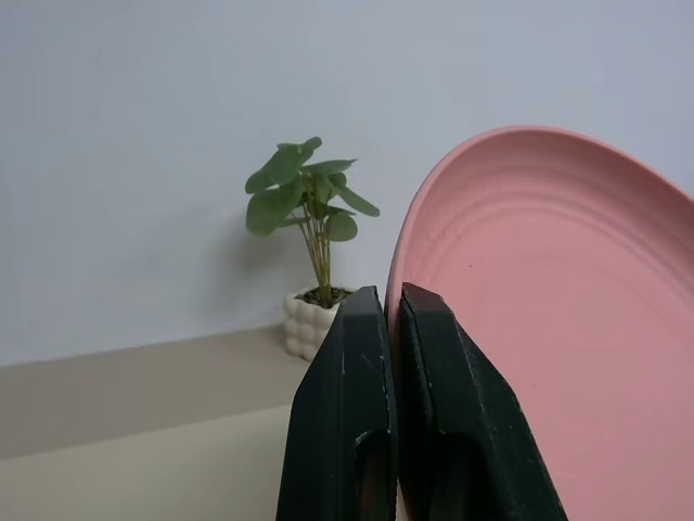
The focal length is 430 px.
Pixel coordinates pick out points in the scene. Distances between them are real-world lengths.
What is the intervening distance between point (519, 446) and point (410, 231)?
57mm

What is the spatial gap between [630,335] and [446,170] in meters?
0.098

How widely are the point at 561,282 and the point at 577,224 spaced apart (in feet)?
0.104

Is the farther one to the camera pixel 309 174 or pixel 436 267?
pixel 309 174

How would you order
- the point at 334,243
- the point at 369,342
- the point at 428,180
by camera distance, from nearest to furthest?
the point at 369,342 → the point at 428,180 → the point at 334,243

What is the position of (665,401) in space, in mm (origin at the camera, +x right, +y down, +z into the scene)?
(112, 49, 148)

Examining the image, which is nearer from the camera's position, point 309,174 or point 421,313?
point 421,313

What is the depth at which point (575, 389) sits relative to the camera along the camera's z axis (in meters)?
0.134

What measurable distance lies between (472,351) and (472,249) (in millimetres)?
81

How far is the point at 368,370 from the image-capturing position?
0.066 meters

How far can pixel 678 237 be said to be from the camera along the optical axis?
179 mm

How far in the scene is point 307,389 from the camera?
67mm

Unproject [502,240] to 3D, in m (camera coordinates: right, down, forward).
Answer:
(0.057, -0.008, 0.155)

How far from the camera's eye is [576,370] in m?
0.139

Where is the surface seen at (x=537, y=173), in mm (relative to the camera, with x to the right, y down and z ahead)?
(75, -35, 166)

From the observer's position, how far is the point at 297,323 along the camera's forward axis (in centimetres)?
58.6

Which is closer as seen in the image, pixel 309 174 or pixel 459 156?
pixel 459 156

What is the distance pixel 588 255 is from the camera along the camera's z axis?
169 mm

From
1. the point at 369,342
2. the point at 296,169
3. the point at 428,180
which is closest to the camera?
the point at 369,342

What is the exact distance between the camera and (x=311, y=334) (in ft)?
1.877

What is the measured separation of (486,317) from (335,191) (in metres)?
0.410

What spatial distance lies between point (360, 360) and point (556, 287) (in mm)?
115

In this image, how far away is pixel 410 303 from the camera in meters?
0.082
